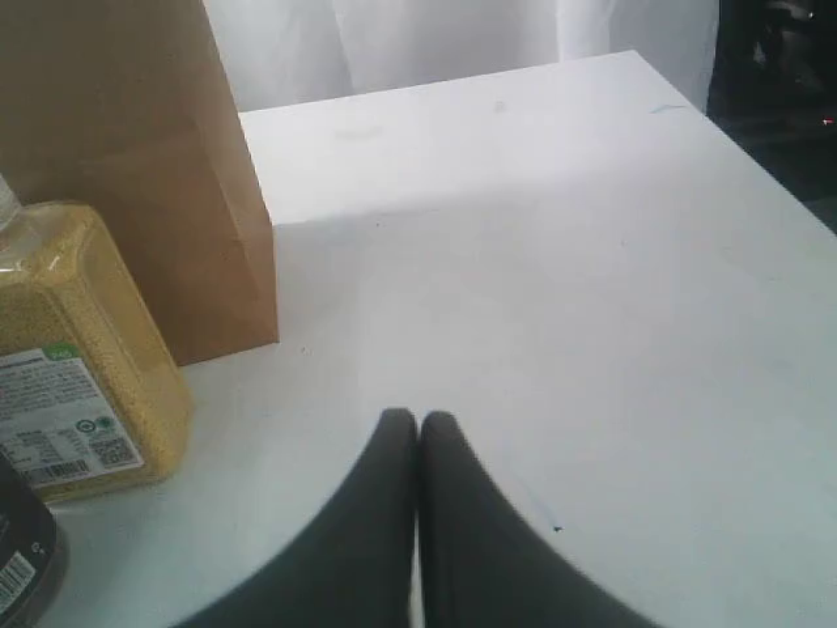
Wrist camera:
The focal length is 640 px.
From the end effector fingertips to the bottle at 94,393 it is 20.9 centimetres.
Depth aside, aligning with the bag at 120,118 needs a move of 13.0 centimetres left and 4.1 centimetres up.
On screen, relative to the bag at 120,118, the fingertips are lower.
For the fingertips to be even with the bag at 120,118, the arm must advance 19.9 centimetres.
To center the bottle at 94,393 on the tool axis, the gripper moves 13.6 centimetres left and 6.7 centimetres down.
